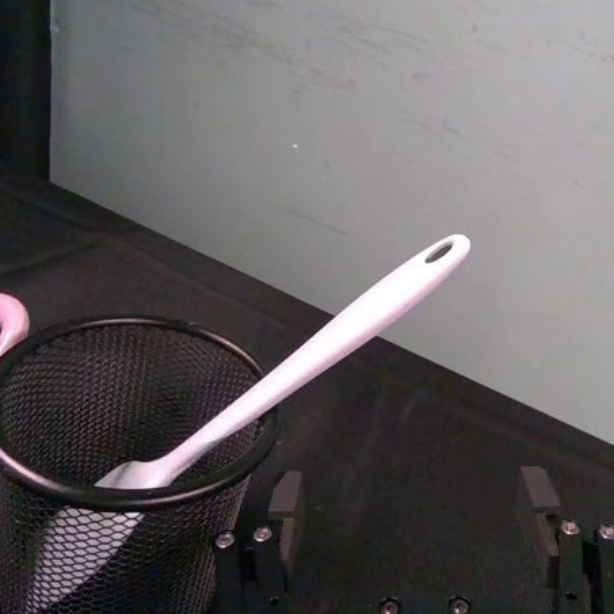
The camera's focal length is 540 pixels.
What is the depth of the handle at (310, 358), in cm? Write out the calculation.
Physical span ≈ 13.1 cm
Endpoints: (164, 468), (468, 239)
Apparent span = sqrt((468 - 164)^2 + (468 - 239)^2) = 381 px
Distance from the camera = focal length * physical span / apparent span = 540 * 13.1 / 381 = 18.6 cm
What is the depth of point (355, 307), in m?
0.180
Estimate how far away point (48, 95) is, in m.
0.802
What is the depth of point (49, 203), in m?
0.456
